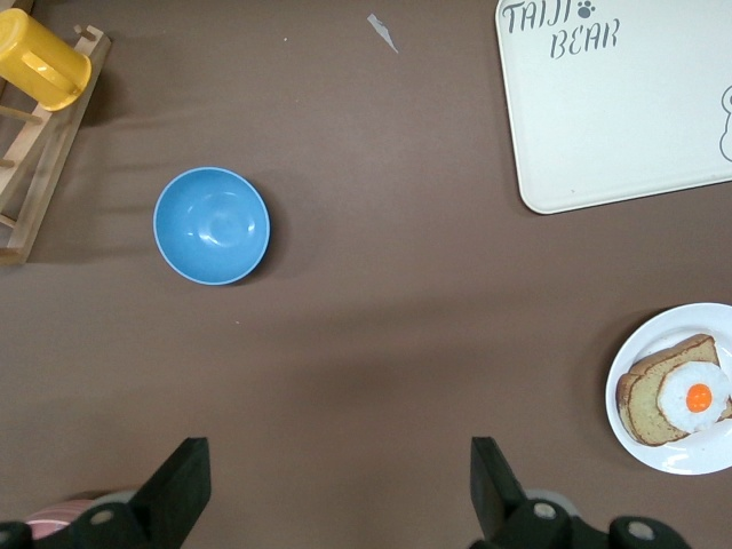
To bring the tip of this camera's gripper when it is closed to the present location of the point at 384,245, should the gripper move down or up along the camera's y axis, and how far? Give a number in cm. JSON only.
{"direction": "up", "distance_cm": 10.5}

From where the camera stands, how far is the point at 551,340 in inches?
22.03

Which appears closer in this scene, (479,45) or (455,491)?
(479,45)

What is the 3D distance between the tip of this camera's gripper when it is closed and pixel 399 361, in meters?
0.410

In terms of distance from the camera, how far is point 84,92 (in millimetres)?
527

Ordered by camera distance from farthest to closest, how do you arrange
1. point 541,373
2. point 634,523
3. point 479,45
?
point 541,373
point 479,45
point 634,523

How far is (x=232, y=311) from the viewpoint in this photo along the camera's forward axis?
56.9cm

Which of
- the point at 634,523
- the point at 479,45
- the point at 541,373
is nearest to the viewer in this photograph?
the point at 634,523

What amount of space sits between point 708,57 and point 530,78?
0.205 meters

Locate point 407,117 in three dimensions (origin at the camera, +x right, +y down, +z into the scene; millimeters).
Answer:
(46, -196, 534)

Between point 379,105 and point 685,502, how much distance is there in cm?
64.6

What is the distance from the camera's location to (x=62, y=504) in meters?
0.587

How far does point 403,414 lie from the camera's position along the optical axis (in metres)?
0.576

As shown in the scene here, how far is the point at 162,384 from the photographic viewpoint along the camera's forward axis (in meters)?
0.583

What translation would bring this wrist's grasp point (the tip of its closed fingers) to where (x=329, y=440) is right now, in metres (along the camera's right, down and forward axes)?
(-0.042, 0.151, 0.420)

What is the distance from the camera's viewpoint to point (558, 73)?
1.709ft

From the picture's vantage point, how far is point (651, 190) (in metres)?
0.532

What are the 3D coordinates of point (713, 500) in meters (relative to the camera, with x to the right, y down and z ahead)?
(0.448, 0.288, 0.575)

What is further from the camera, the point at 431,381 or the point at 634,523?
the point at 431,381

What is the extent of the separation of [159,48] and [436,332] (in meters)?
0.486

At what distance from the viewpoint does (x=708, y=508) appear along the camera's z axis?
57.7cm

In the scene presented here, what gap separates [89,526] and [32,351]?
619 millimetres

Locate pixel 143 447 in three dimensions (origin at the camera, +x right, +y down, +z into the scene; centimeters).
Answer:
(-30.6, 22.8, 59.5)

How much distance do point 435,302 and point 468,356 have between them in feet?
0.268

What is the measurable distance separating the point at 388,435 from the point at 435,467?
0.076m

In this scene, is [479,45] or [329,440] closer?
[479,45]

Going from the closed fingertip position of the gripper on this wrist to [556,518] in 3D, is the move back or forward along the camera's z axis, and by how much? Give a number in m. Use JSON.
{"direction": "back", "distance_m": 0.064}
